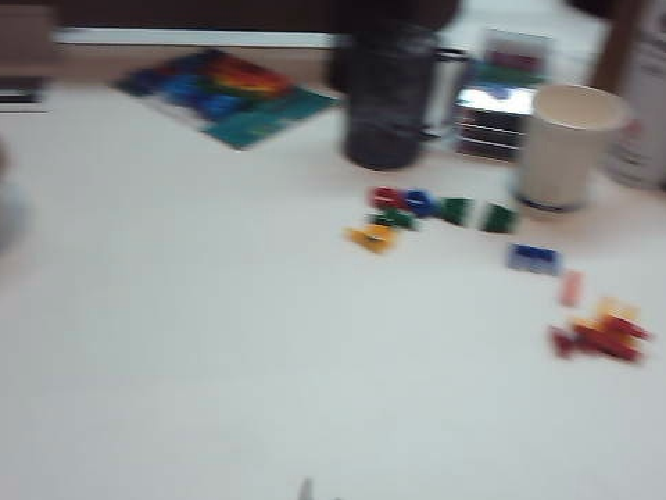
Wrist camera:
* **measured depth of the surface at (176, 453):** 30.5 cm
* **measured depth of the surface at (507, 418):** 32.7 cm
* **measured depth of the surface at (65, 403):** 32.7 cm
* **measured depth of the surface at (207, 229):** 44.6 cm
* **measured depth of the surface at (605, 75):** 61.8 cm
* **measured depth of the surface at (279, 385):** 34.0 cm
